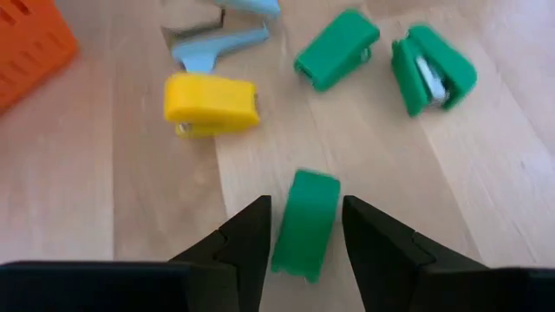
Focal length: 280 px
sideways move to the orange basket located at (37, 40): Left: 122 millimeters
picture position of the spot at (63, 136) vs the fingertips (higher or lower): Higher
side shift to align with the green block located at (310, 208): Right: 1 millimeter
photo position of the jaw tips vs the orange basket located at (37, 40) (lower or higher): Lower
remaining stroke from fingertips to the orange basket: 42 millimeters
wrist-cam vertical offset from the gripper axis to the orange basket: Up: 63 millimeters
